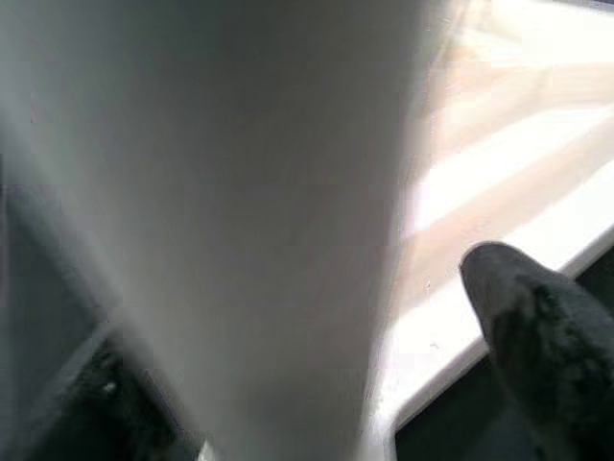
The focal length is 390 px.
the spot at pixel (521, 307) vs the spot at pixel (208, 135) depth delta: 0.026 m
the spot at pixel (485, 305) vs the leg at (221, 210) depth delta: 0.028 m
the spot at pixel (79, 262) vs the spot at pixel (361, 150) depth delta: 0.024 m
measured distance the spot at pixel (208, 135) to the spot at pixel (485, 305): 0.065 m
the spot at pixel (53, 415) depth from viewpoint: 0.059 m
sensor-to-spot at pixel (236, 43) distance: 0.043 m
direct distance the leg at (221, 210)–the spot at pixel (361, 150): 0.021 m
the spot at pixel (521, 307) / the spot at pixel (79, 262) distance: 0.077 m
